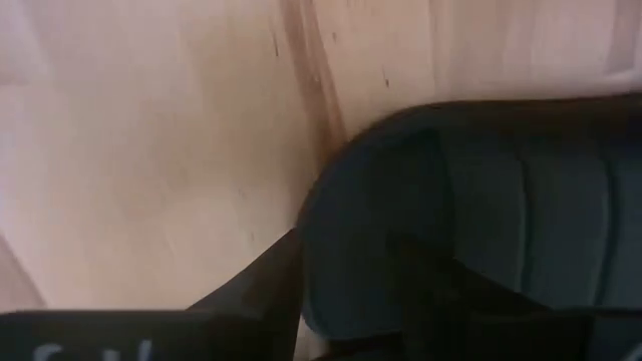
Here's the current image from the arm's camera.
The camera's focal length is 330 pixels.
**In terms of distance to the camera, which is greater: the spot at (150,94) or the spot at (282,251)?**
The spot at (150,94).

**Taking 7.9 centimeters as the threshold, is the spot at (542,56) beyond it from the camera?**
Yes.

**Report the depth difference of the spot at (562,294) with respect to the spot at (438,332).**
Approx. 9.6 centimeters.

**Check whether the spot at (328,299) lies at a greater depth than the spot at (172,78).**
Yes.

